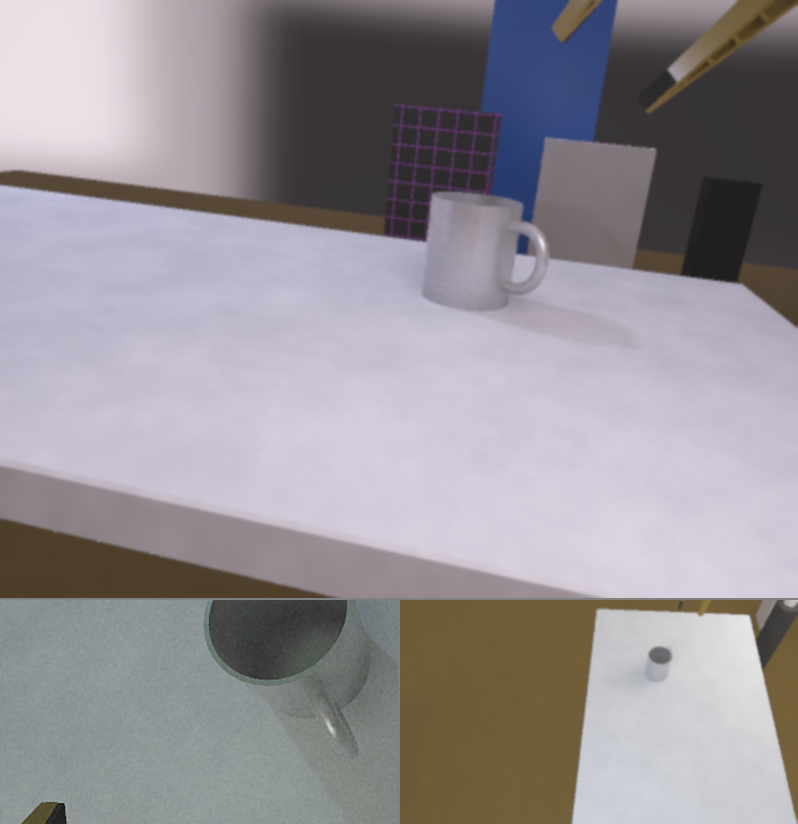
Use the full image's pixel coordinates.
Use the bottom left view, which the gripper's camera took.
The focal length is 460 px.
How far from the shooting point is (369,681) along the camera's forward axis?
28.2 centimetres

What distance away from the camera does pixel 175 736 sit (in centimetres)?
33.1

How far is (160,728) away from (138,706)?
0.089 feet

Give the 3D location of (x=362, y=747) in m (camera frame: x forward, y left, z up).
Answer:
(0.277, -0.098, -0.021)

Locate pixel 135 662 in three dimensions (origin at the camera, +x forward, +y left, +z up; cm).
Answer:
(35.9, 5.1, 3.9)

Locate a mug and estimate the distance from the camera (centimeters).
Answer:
(290, 633), 30.5 centimeters

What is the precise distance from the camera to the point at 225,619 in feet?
0.849

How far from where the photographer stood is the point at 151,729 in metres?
0.340

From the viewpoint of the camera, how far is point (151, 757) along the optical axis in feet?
1.101

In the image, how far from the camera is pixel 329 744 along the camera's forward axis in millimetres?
285

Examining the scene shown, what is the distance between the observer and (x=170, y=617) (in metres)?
0.353

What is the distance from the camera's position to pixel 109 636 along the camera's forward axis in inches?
14.79
